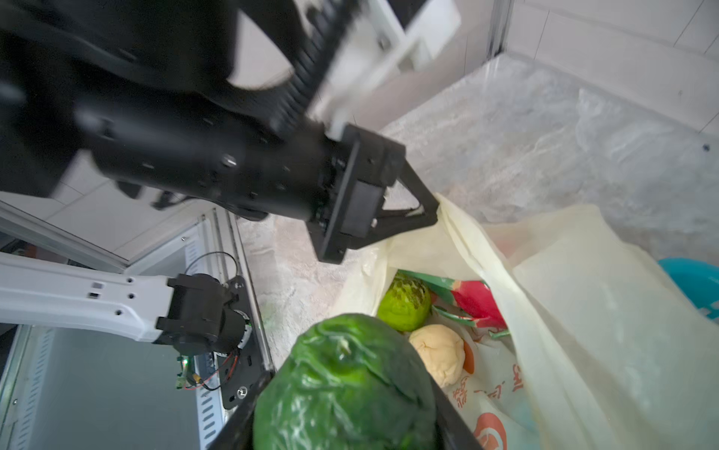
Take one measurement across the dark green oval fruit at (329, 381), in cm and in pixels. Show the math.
Physical span ≈ 4.3 cm
Endpoints: (271, 381), (430, 381)
Apparent span = 430 - 271 = 159 px
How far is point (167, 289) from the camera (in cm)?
30.4
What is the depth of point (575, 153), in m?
0.419
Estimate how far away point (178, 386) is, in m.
0.383
